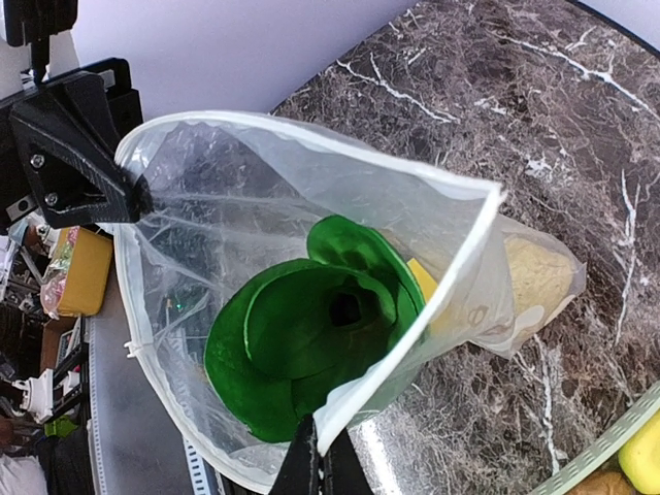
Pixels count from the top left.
How much farther the surface at column 169, row 93 is than the surface at column 473, row 73 from the camera: 168 mm.
When the surface at column 23, row 232 and the surface at column 442, row 58 are compared by camera distance, the farther is the surface at column 23, row 232.
The camera is separated from the surface at column 499, row 455 by 246 mm.
Taking depth into account, the surface at column 473, row 73 and the surface at column 169, row 93 are 509 mm apart.
In camera coordinates, the surface at column 98, row 229 has a depth of 760 mm.
The distance from the camera to the surface at column 91, row 255 is 739 mm.
